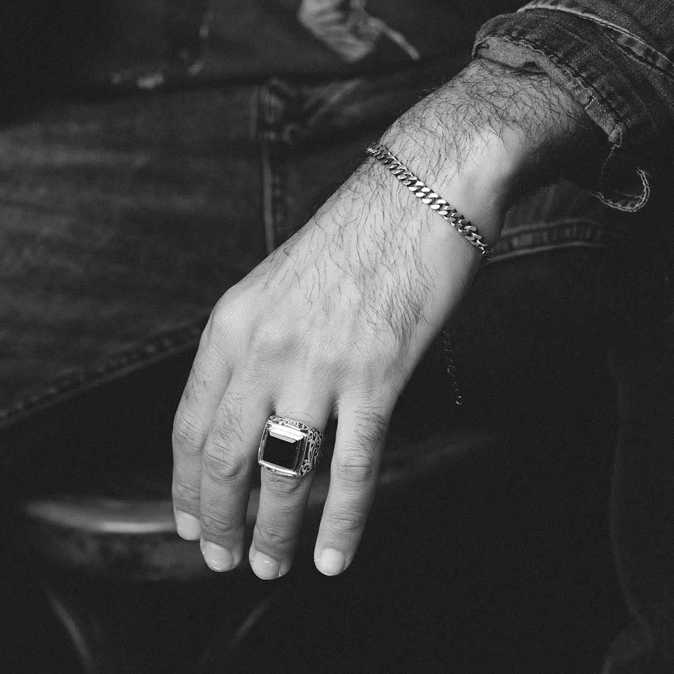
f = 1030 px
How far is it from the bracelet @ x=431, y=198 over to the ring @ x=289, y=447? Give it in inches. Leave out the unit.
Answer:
4.5
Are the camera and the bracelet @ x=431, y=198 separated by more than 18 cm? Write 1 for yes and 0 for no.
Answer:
1
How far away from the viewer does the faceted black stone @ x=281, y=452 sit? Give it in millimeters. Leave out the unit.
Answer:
405
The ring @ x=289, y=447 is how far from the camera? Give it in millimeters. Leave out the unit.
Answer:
402
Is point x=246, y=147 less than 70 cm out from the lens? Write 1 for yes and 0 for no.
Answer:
1
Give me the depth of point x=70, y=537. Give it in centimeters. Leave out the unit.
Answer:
48.8
